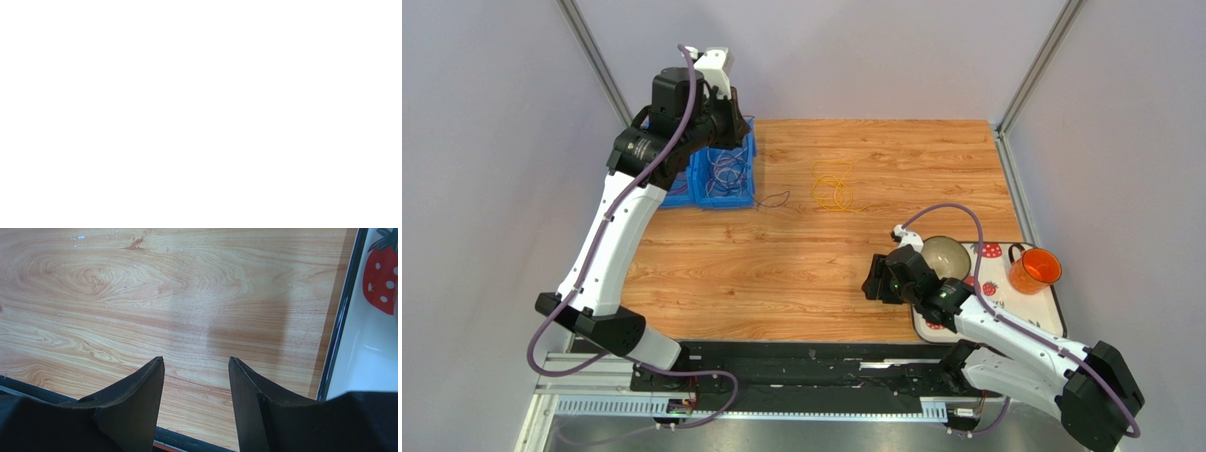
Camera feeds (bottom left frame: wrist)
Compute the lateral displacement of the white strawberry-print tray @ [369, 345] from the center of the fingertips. right: 12.9 centimetres
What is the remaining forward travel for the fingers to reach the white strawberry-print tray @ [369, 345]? 0.9 centimetres
